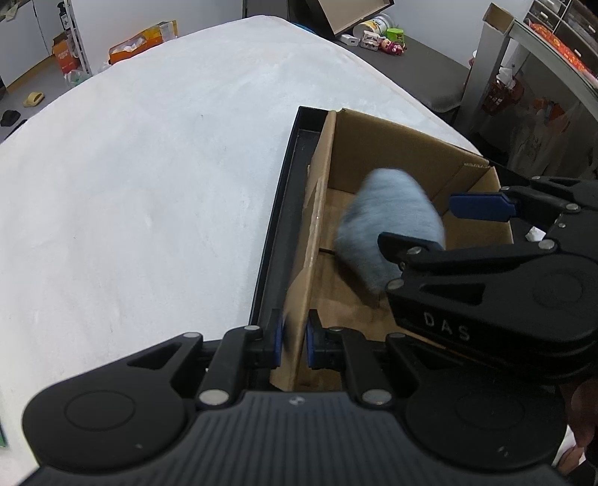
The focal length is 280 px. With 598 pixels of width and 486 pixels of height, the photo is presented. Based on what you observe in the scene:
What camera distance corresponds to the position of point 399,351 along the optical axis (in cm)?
8.1

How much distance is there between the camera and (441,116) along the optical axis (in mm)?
443

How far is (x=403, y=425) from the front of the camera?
0.161 feet

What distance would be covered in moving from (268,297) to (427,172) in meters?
0.175

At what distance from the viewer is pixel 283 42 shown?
16.54 inches

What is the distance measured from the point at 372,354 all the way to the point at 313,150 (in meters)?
0.259

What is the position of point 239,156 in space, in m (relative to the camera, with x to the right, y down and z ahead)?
(-0.061, -0.104, 0.289)

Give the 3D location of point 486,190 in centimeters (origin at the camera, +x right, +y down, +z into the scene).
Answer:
(16.5, -5.3, 19.6)

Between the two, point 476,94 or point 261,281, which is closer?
point 261,281

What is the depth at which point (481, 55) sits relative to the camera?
293 mm

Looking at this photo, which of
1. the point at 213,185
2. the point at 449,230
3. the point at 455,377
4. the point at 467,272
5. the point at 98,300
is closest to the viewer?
the point at 455,377

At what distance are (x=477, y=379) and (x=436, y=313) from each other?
0.027 m

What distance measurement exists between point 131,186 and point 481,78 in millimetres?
577

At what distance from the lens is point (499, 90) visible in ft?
1.299

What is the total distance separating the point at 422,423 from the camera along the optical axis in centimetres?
4.7

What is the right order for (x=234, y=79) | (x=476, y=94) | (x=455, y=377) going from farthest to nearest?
(x=476, y=94) > (x=234, y=79) > (x=455, y=377)

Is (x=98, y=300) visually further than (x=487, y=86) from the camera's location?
No

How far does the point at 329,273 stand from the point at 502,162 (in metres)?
0.813

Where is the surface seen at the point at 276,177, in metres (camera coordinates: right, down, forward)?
(-0.020, -0.076, 0.281)

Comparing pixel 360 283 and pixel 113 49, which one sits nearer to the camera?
pixel 360 283

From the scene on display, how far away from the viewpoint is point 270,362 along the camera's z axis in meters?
0.096

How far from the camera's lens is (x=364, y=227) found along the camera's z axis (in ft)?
0.569

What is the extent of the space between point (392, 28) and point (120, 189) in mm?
773
